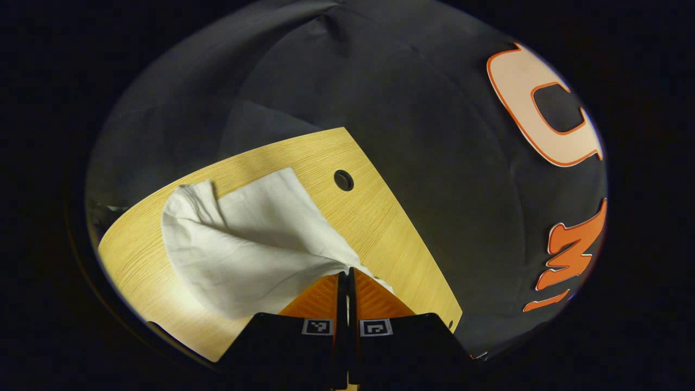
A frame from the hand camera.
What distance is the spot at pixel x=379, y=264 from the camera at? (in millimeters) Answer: 380 mm.
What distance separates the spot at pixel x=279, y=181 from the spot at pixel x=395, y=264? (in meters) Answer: 0.355 m.
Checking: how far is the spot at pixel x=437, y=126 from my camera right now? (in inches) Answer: 12.0 in.
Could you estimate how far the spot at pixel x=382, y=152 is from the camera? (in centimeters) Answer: 45.4 cm.
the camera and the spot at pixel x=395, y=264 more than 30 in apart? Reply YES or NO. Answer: NO.
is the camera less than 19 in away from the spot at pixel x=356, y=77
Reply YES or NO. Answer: YES.
